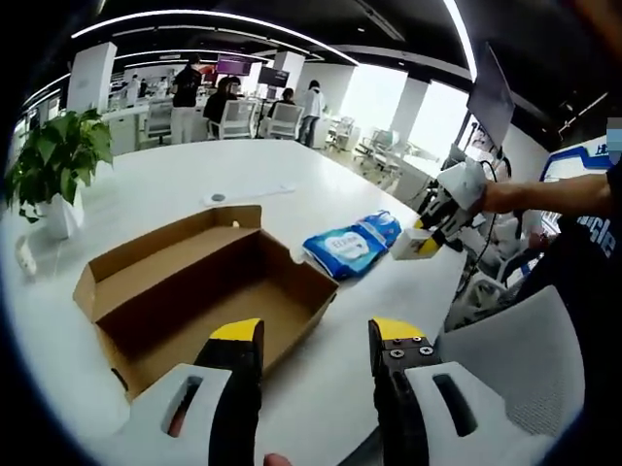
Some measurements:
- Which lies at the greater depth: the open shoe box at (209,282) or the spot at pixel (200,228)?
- The spot at pixel (200,228).
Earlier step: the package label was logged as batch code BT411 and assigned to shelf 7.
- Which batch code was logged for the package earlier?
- The batch code logged was BT411.
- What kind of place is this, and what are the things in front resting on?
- It looks like an open-plan office, and the things in front are on a large white table.
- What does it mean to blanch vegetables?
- Boil briefly, then cool in ice water
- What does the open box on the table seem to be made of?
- Brown cardboard
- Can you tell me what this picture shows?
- An open brown box, a blue and white package and a potted plant sit on a white table, with gripper jaws in front, a person's arm holding another device at the right, and people at desks in the background.
